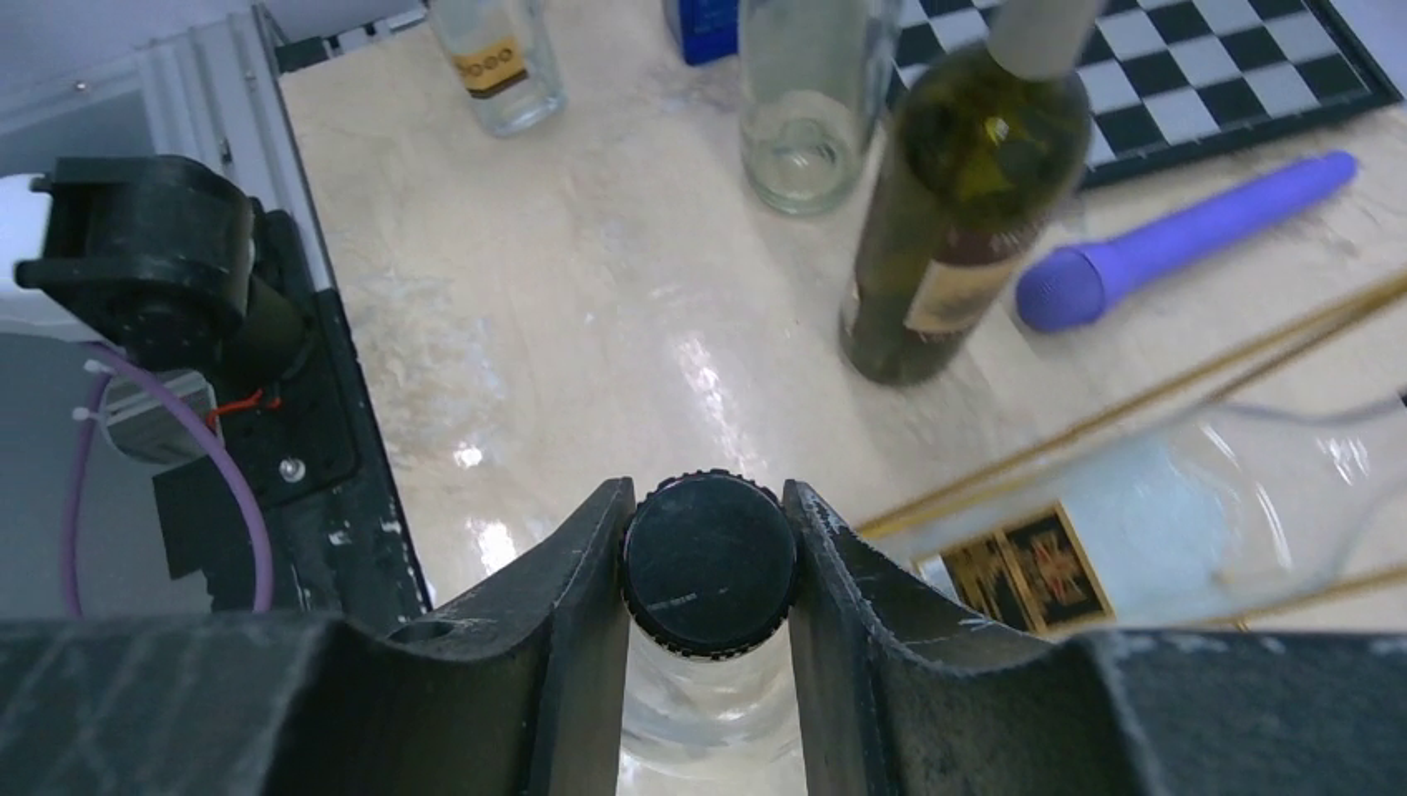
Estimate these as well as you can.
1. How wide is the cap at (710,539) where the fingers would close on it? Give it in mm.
I'd say 26 mm.
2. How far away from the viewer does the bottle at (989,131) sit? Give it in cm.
Maybe 24.3 cm.
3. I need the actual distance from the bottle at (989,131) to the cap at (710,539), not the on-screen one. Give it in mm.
The distance is about 198 mm.
